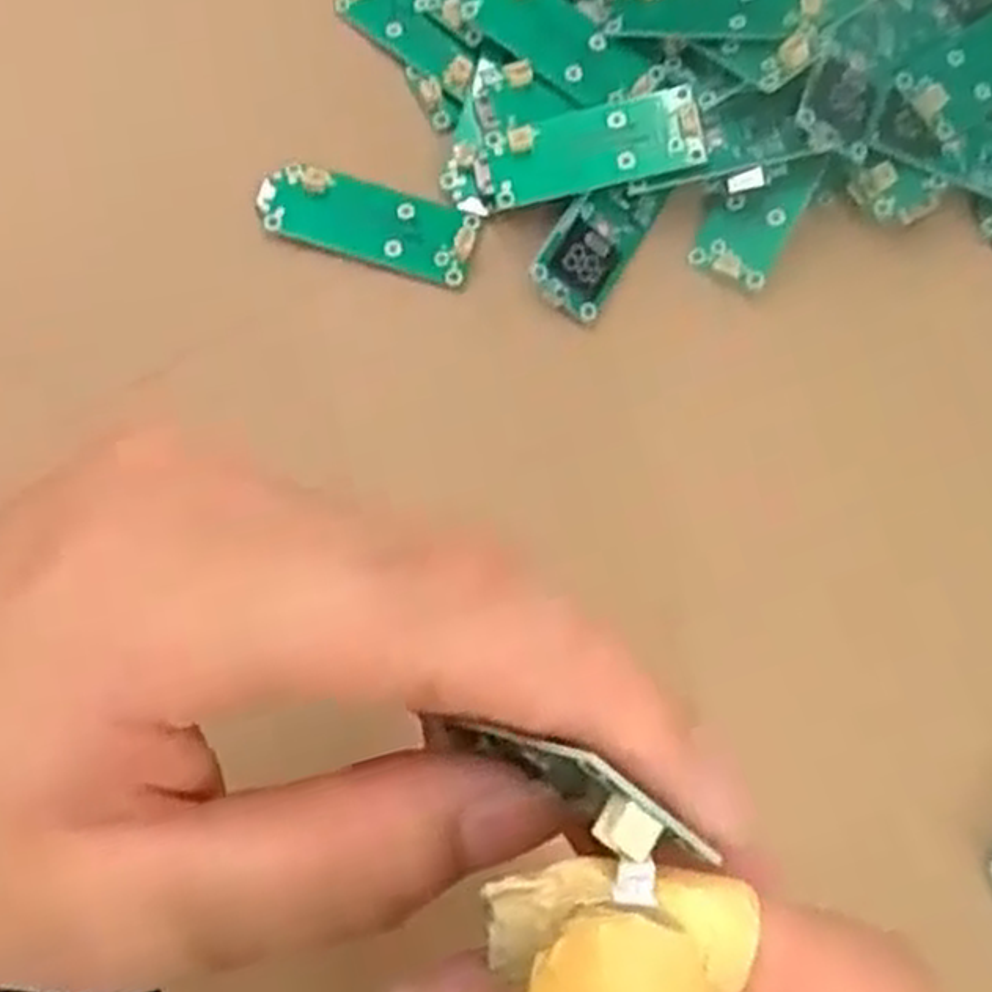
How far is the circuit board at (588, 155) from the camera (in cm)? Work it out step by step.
Edges: (469, 176), (705, 129)
Actual size ≈ 5.5 cm
Apparent size = √((705 - 469)² + (176 - 129)²) = 241 px
Focal length ≈ 1240 px
Distance from the camera = focal length · actual size / apparent size = 1240 · 5.5 / 241 = 28.3 cm
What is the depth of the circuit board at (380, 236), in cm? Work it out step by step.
Edges: (257, 191), (472, 252)
Actual size ≈ 5.2 cm
Apparent size = √((472 - 257)² + (252 - 191)²) = 223 px
Distance from the camera = focal length · actual size / apparent size = 1240 · 5.2 / 223 = 28.9 cm
